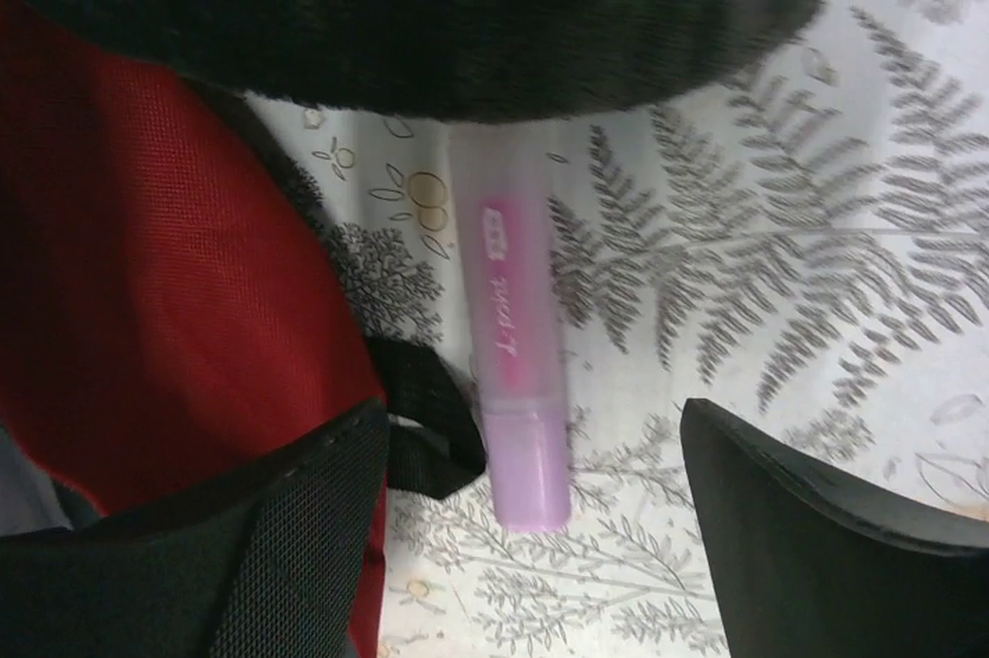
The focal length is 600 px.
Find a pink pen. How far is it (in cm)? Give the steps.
Location: (497, 153)
Edges: (471, 330), (557, 325)
Span in the image = sqrt((557 - 471)**2 + (330 - 325)**2) = 86 px
Real span ~ 2.4 cm
Distance = focal length * real span / span in the image = 600 * 2.4 / 86 = 16.7 cm
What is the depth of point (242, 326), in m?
0.160
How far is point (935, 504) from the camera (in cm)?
17.4
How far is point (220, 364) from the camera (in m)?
0.167
